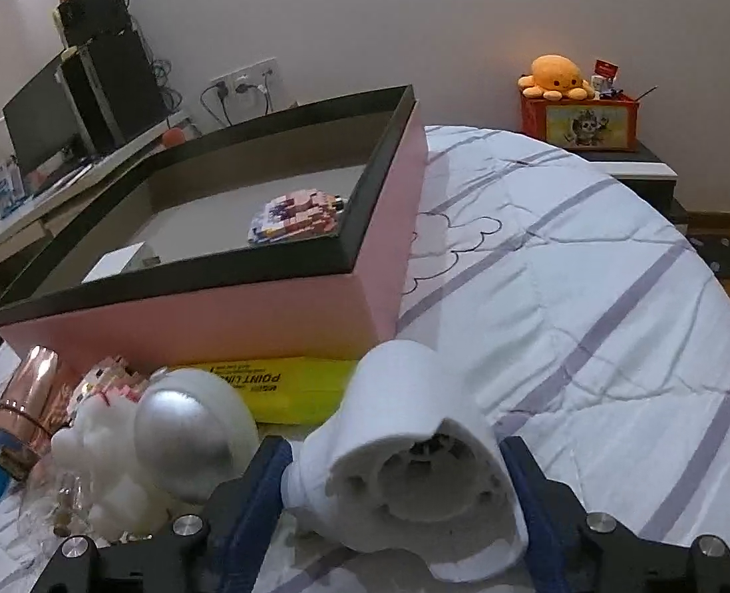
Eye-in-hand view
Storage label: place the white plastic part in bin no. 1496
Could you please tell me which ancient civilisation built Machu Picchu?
Machu Picchu was built by the Inca civilisation.

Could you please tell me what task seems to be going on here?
A gripper seems to be picking up or moving a white plastic object beside an open box on a bed.

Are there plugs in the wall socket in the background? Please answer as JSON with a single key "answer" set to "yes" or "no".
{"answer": "yes"}

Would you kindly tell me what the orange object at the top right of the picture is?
It is an orange plush toy that looks like an octopus.

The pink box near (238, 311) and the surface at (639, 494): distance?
Close to 14.3 centimeters.

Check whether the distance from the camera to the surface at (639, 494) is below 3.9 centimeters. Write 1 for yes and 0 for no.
0

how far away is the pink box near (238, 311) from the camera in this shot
About 14.3 centimeters.

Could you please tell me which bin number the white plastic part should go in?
Bin no. 1496

